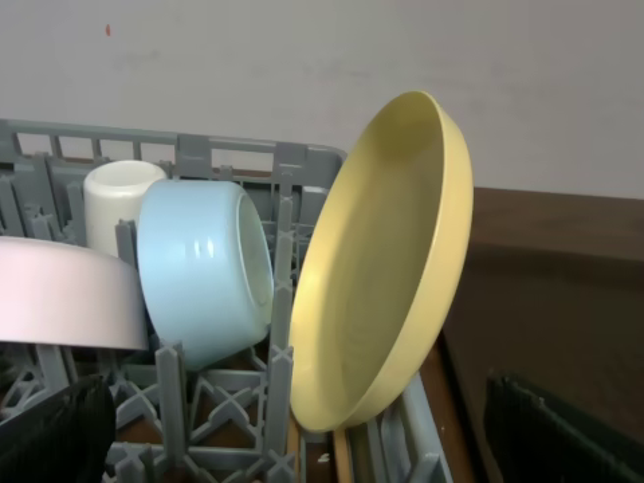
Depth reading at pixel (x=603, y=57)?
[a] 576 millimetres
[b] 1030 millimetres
a

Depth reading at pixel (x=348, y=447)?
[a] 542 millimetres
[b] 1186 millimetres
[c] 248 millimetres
c

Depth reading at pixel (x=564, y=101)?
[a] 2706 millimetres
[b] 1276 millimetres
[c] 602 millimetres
c

